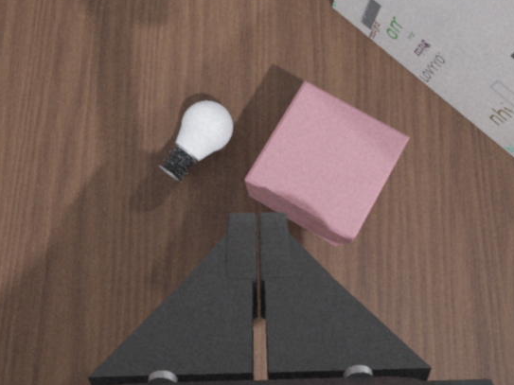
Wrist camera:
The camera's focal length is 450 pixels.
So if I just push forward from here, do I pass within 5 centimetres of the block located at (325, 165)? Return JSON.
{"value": true}
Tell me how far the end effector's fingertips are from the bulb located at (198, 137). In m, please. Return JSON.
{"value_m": 0.057}
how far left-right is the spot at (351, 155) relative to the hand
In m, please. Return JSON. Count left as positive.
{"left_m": -0.032}
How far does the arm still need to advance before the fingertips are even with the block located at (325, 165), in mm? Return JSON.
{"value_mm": 24}
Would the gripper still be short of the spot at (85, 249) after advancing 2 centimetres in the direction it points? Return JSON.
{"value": true}
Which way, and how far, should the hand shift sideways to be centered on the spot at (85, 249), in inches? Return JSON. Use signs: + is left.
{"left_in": 2.8}
